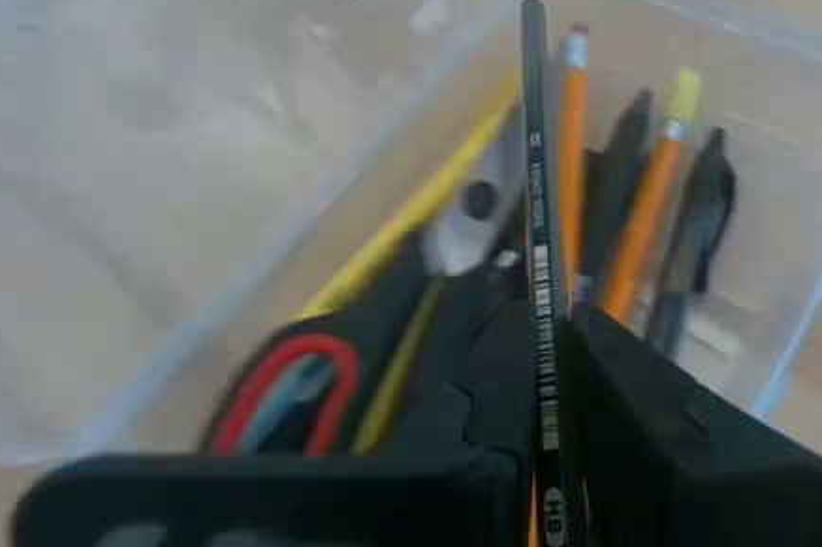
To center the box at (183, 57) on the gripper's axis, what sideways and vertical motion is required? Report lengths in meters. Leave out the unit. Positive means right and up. (-0.15, 0.04)
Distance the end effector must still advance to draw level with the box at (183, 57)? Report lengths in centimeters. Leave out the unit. 18
